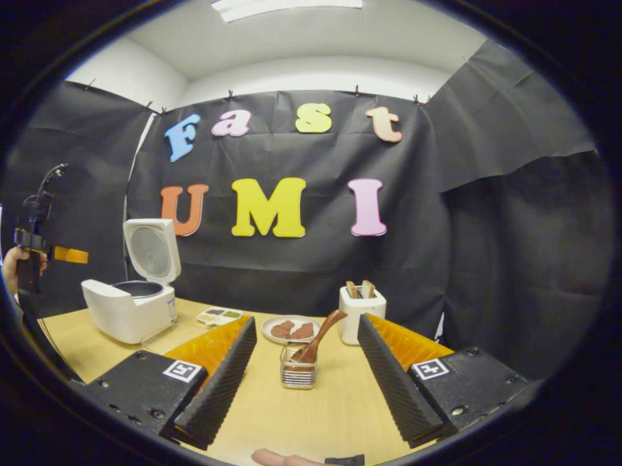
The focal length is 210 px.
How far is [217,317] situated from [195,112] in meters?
1.36

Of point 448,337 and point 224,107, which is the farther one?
point 224,107

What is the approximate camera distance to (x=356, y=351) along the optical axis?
49.5 cm

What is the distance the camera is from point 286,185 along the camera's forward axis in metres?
0.97

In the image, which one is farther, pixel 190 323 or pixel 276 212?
pixel 276 212

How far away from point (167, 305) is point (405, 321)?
3.467 feet

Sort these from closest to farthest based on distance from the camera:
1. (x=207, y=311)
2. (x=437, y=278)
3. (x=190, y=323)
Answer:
(x=190, y=323), (x=207, y=311), (x=437, y=278)

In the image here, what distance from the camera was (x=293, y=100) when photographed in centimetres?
101.3

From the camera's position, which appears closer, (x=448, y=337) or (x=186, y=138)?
(x=448, y=337)

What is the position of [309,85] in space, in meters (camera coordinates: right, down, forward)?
(0.001, -1.196, 1.128)

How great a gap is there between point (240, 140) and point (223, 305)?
39.17 inches

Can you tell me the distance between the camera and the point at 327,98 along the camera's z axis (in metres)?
1.02

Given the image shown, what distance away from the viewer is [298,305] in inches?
36.47

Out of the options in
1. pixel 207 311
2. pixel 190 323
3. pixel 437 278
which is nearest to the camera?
pixel 190 323

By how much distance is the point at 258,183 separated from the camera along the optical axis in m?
0.97

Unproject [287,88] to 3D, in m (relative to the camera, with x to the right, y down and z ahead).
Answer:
(-0.147, -1.140, 1.116)

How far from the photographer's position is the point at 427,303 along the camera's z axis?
910mm

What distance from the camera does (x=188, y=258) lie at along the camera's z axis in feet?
3.08

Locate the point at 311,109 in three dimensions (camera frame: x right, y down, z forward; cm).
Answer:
(1.3, -80.9, 100.4)

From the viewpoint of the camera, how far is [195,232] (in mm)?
950

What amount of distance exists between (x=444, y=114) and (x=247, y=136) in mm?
1159

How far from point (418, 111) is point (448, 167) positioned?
49.8cm

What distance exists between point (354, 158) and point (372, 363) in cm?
102.7
